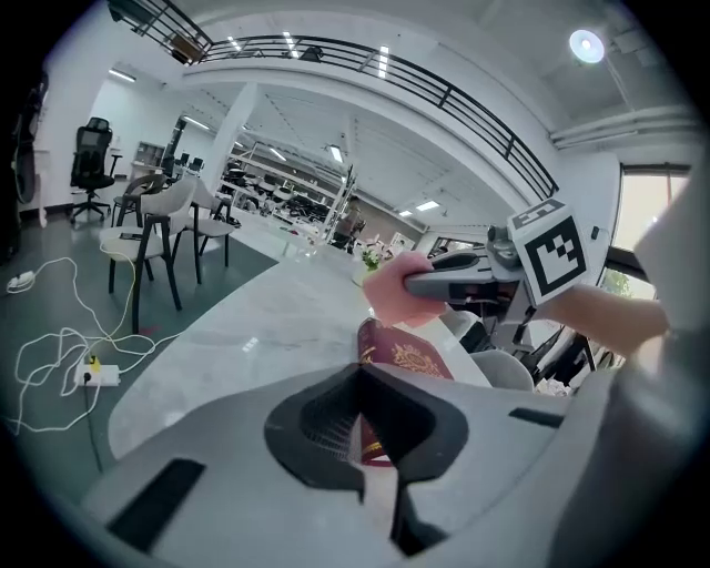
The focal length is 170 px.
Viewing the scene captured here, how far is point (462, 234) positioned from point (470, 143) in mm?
2987

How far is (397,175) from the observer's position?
11.906ft

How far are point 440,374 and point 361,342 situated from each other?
14.4 cm

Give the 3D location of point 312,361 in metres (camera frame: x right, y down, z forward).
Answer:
(-0.059, 0.107, 0.210)

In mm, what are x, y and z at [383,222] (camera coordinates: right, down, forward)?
(823, -1781, 4802)

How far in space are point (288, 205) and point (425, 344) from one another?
235.3 cm

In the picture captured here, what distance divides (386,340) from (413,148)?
3.33 meters

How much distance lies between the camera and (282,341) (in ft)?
0.71

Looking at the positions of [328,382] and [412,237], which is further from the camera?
[412,237]

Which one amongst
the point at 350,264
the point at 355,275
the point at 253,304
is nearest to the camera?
the point at 253,304

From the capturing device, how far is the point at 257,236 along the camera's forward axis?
112.84 inches

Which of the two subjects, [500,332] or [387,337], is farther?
[387,337]

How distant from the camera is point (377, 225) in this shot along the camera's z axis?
15.838ft

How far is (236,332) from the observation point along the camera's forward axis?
0.18 m

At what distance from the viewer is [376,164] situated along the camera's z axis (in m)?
3.60

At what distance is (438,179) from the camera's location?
9.312ft

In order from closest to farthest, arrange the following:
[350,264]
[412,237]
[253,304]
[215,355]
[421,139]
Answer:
[215,355]
[253,304]
[350,264]
[421,139]
[412,237]

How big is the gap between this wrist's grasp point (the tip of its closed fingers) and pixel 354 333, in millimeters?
216

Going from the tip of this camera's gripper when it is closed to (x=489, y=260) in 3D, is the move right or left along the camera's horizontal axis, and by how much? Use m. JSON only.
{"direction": "right", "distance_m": 0.136}

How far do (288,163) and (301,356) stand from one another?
6637 millimetres

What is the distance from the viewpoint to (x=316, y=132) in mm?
3056

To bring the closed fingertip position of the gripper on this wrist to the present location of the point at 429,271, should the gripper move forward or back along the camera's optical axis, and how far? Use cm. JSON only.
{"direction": "forward", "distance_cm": 8.2}

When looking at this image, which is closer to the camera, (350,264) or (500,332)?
(500,332)

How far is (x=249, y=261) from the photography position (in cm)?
188.0

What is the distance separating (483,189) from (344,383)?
10.454 ft

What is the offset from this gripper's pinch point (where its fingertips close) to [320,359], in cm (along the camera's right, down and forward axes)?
(-5.7, 5.5, 10.8)

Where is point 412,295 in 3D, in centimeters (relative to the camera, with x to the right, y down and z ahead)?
(7.4, 1.8, 21.3)
